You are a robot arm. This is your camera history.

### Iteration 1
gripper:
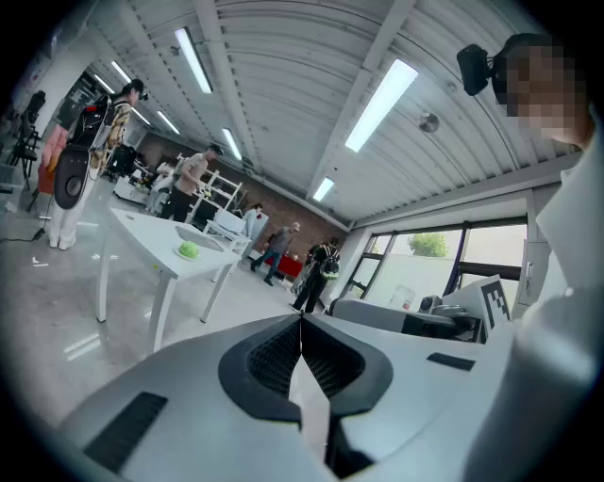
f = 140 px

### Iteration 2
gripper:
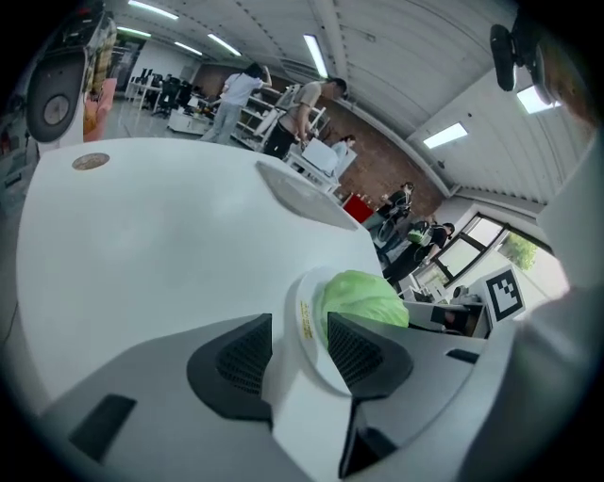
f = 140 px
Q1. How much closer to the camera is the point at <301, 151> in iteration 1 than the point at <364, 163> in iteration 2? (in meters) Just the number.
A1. 0.62

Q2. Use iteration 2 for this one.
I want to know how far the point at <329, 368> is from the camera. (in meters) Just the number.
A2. 0.10

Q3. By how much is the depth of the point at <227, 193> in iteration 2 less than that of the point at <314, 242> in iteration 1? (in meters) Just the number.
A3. 4.59

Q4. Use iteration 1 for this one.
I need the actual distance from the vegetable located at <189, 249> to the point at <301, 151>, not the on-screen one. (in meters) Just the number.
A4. 2.90

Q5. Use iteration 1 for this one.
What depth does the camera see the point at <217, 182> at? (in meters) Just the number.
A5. 4.38

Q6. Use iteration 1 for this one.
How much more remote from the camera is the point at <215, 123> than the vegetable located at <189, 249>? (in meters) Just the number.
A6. 2.22

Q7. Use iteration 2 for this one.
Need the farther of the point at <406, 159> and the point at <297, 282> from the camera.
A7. point at <406, 159>

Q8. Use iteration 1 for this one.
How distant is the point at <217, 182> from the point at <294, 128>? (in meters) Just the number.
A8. 3.59

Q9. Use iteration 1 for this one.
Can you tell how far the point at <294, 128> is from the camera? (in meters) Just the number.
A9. 2.12

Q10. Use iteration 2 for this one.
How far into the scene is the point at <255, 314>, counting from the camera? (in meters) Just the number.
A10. 0.11

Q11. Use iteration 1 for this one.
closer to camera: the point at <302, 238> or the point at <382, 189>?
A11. point at <382, 189>

